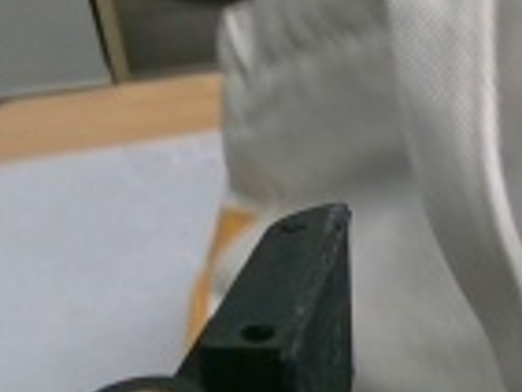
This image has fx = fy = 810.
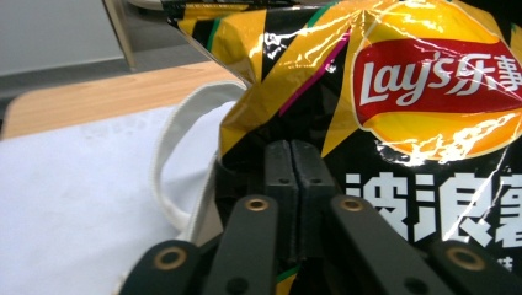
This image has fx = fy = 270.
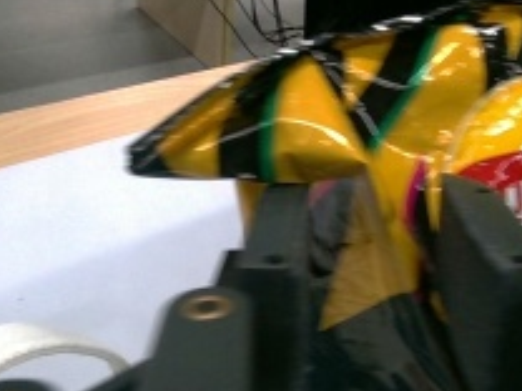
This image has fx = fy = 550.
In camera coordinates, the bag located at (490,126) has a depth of 112mm.
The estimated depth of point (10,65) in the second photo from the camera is 1071mm.
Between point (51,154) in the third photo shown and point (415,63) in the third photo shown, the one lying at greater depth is point (51,154) in the third photo shown.
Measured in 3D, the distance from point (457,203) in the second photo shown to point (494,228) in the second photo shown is 14mm.
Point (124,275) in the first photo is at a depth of 371mm.
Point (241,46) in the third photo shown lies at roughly 1729mm from the camera.
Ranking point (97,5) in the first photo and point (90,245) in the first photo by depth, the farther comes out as point (97,5) in the first photo.
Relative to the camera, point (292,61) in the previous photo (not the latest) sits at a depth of 97mm.
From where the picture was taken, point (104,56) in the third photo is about 1754mm away.
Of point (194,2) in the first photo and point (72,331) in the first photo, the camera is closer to point (72,331) in the first photo.
